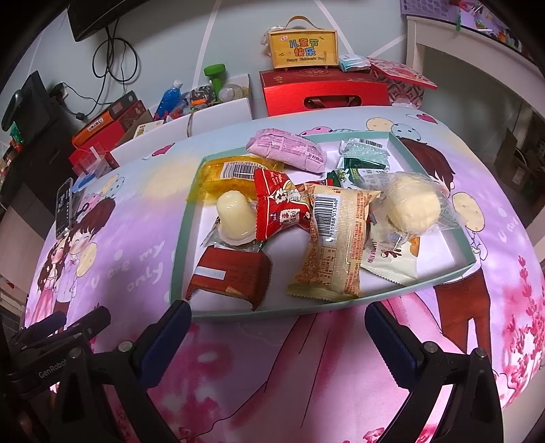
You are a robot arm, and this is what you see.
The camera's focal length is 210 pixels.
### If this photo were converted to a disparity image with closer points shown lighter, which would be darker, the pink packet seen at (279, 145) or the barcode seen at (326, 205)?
The pink packet.

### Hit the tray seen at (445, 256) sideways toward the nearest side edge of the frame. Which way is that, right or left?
Right.

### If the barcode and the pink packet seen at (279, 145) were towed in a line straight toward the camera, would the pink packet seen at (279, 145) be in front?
No.

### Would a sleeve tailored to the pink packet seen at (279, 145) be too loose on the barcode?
Yes.

